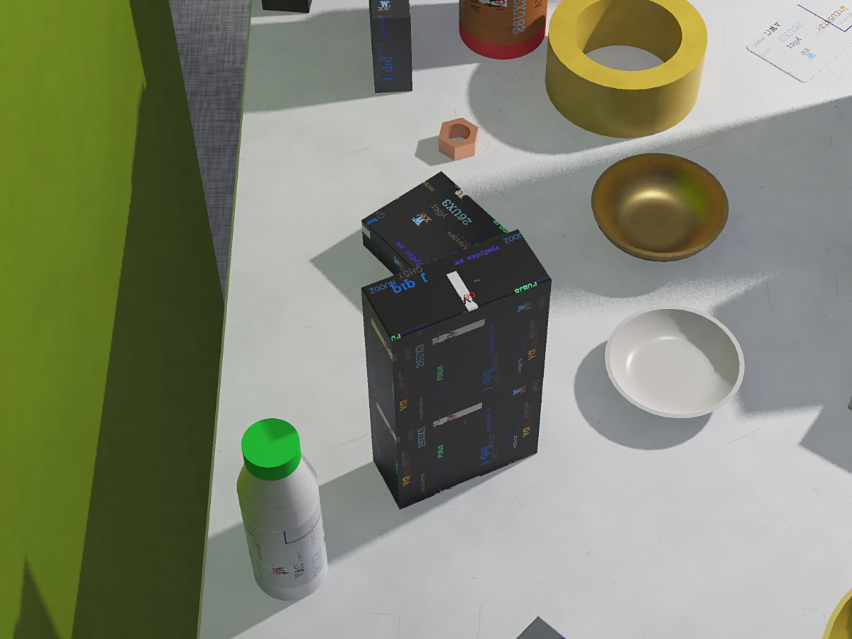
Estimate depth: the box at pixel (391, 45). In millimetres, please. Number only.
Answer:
1129
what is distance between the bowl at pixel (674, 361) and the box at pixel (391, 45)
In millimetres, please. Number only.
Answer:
305
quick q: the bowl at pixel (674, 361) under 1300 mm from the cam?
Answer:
yes
